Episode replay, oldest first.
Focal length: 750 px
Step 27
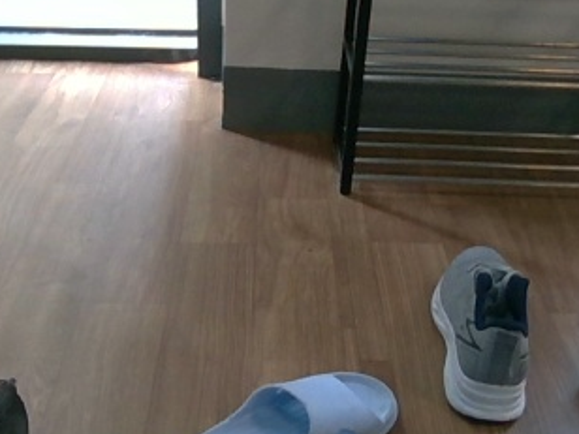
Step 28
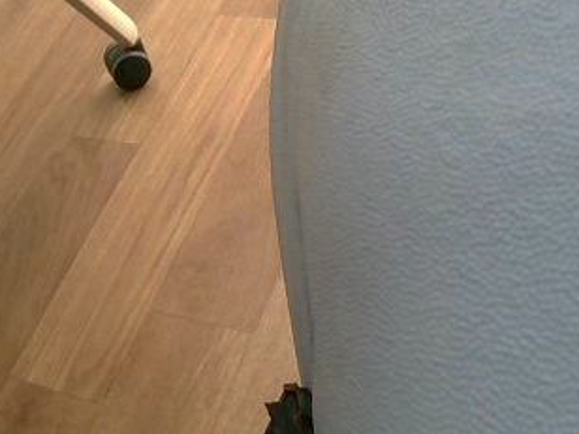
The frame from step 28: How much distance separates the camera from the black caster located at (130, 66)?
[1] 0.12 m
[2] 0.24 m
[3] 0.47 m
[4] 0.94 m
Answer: [4]
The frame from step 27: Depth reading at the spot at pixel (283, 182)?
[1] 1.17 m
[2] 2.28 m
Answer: [1]
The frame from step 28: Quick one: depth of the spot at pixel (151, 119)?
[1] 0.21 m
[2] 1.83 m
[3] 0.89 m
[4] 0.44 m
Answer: [3]
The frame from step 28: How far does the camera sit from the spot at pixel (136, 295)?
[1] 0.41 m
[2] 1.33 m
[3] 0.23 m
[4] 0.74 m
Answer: [4]
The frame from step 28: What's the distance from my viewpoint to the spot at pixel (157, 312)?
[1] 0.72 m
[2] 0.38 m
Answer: [1]
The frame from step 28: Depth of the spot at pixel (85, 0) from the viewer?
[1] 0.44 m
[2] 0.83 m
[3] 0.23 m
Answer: [2]
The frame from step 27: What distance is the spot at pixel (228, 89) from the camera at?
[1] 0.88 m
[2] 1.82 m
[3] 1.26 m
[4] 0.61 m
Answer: [3]
